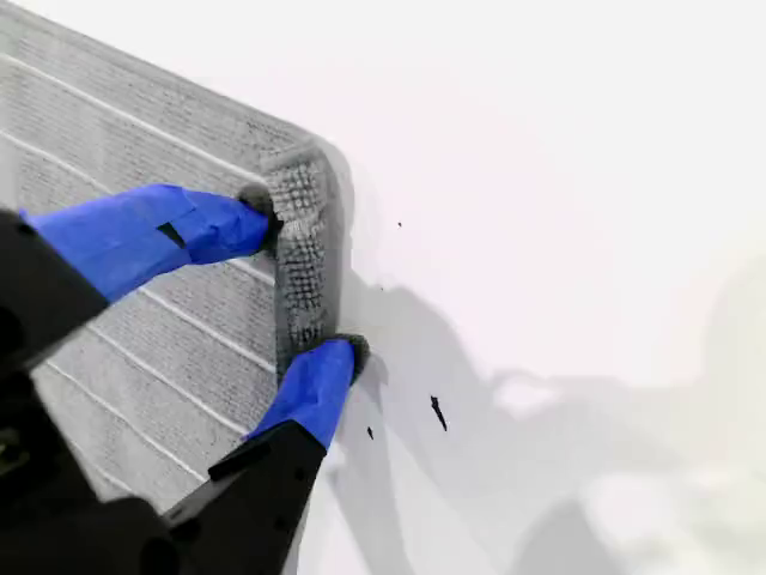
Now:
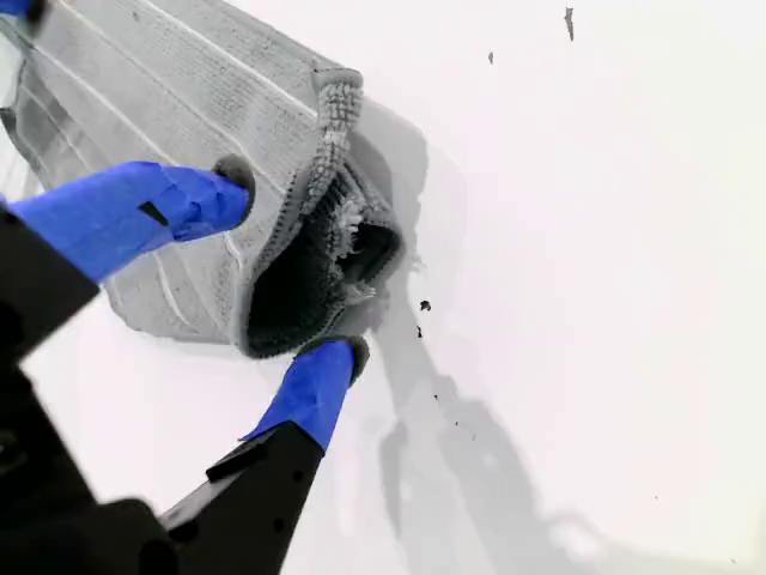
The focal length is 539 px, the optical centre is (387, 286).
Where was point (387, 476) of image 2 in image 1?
out of view
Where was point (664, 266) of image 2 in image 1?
out of view
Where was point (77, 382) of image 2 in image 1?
out of view
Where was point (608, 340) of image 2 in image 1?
out of view
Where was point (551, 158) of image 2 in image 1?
[423, 509]
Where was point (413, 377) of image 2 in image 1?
out of view
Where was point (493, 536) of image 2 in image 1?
out of view
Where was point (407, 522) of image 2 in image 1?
out of view
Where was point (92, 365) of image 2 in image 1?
out of view
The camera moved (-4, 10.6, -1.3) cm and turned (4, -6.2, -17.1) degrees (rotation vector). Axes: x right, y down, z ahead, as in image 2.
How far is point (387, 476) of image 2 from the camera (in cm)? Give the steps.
Match in image 1: out of view, so can't triangulate
Estimated depth ≈ 17.5 cm
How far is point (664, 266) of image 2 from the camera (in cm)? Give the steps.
Match in image 1: out of view, so can't triangulate
Estimated depth ≈ 13.2 cm
